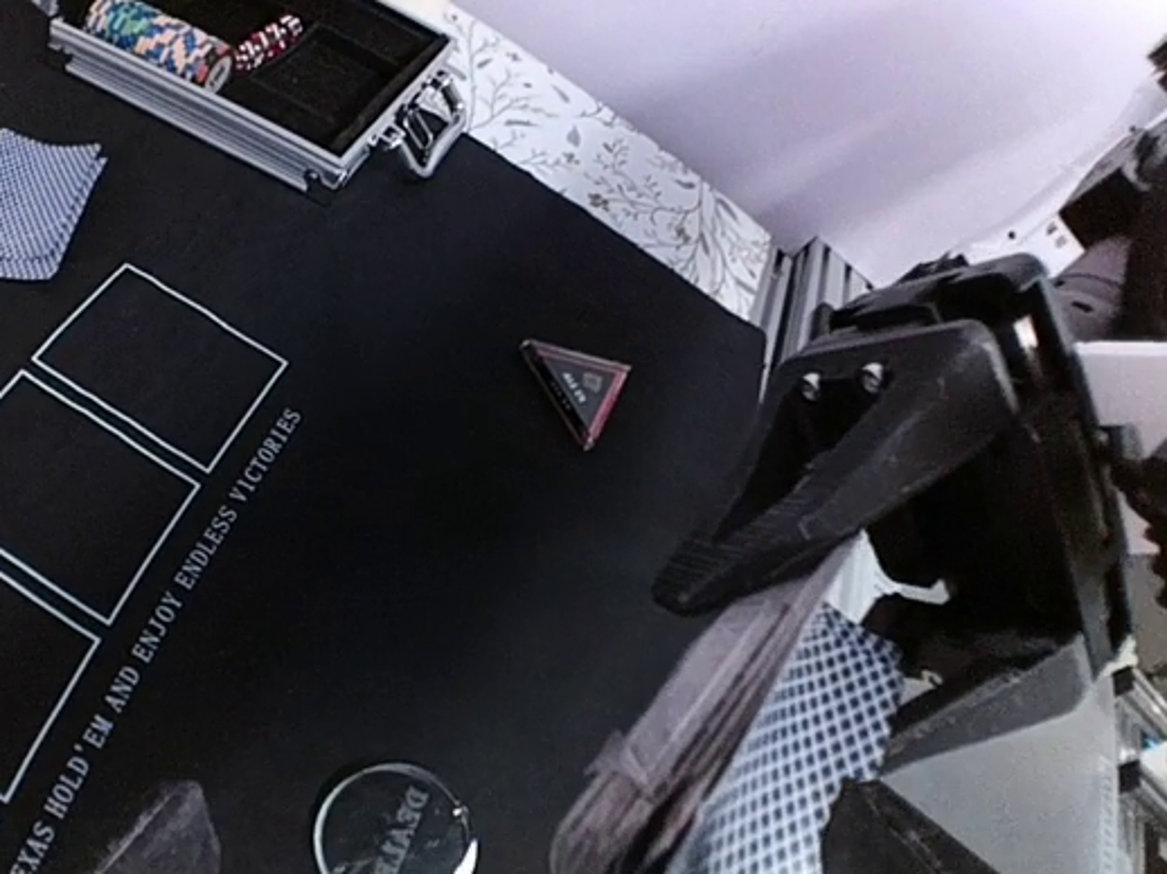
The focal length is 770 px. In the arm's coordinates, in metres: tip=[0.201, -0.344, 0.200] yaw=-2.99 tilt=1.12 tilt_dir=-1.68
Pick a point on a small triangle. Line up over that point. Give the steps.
Small triangle: at (584, 384)
Going straight down, the gripper lands at: (265, 867)
Offset right in the picture ≈ 0.135 m
Offset up in the picture ≈ 0.256 m
Picture right, in the arm's axes = (cos(yaw), sin(yaw)) = (cos(-2.99), sin(-2.99)) = (-0.989, -0.151)
Picture up, in the arm's axes = (-sin(yaw), cos(yaw)) = (0.151, -0.989)
Move = offset right × picture right + offset up × picture up = 0.135 × (-0.989, -0.151) + 0.256 × (0.151, -0.989) = (-0.095, -0.274) m
Target = tip + move = (0.201, -0.344) + (-0.095, -0.274) = (0.106, -0.618) m
Length of the move = √((-0.095)² + (-0.274)²) = 0.290 m
Lined up before the move (within 0.02 m)? 0.290 ≥ 0.02, so no
